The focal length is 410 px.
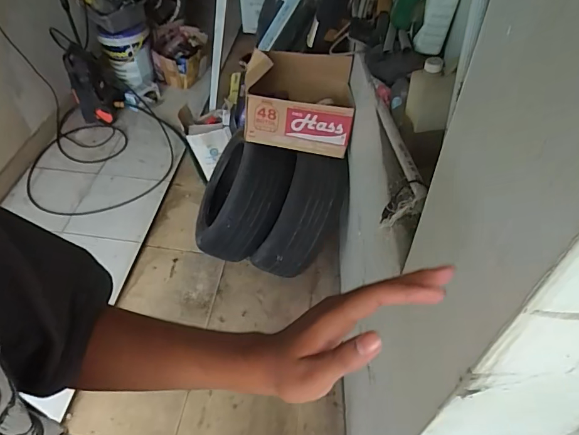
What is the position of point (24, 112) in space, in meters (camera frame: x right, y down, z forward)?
(-1.183, -0.468, 1.799)

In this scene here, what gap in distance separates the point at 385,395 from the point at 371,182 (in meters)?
0.659

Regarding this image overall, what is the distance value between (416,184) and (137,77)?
2.080 meters

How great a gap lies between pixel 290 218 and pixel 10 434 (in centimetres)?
120.1

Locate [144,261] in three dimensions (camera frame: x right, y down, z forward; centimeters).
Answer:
(-61.3, 18.4, 173.0)

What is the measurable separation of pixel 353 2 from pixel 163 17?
1520 millimetres

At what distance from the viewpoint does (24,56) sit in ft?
6.048

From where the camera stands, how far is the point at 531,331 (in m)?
0.314

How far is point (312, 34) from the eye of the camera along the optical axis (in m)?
1.475

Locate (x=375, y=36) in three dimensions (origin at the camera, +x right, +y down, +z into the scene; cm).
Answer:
(21.9, -46.7, 106.9)

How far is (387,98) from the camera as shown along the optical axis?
2.897 feet

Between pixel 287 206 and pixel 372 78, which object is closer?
pixel 372 78

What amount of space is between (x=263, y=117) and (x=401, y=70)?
554 mm

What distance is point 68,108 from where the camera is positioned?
2118 millimetres

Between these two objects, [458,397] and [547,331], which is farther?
[458,397]

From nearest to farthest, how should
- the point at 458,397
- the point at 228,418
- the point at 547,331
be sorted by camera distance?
1. the point at 547,331
2. the point at 458,397
3. the point at 228,418

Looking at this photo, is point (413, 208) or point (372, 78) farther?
point (372, 78)

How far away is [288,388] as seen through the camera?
1.077 feet

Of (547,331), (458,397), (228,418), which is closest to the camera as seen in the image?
(547,331)

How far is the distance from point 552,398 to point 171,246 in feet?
5.118

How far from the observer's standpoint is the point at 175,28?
7.619ft

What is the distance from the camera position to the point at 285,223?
1430 mm

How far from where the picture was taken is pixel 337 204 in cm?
139.5
